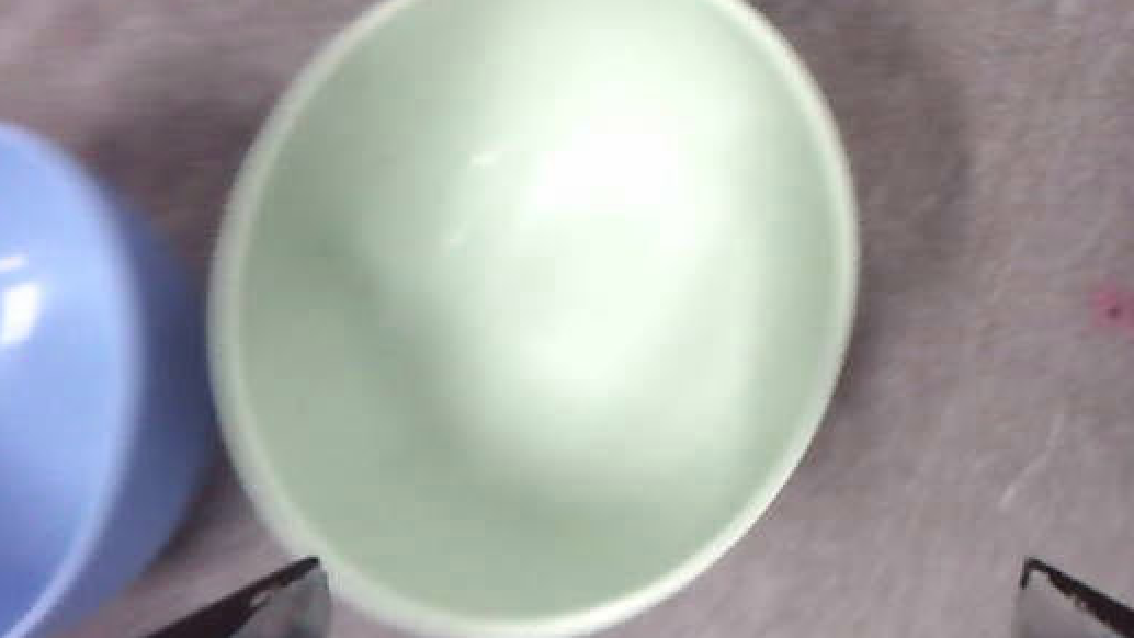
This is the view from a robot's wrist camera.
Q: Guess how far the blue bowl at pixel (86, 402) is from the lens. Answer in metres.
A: 0.292 metres
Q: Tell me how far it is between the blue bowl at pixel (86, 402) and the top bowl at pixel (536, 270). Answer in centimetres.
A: 14.8 centimetres
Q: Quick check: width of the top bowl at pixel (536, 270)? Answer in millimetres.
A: 140 millimetres
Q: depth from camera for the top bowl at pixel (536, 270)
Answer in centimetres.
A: 24.8 centimetres
